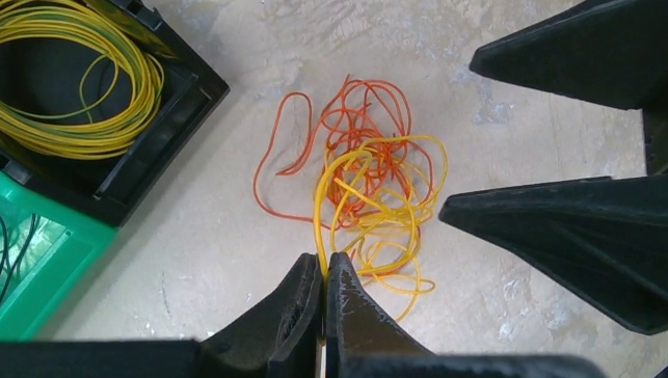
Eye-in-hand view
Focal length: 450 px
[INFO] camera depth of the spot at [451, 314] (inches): 13.2
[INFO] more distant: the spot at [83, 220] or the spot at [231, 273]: spot at [231, 273]
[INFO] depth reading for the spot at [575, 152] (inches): 13.9
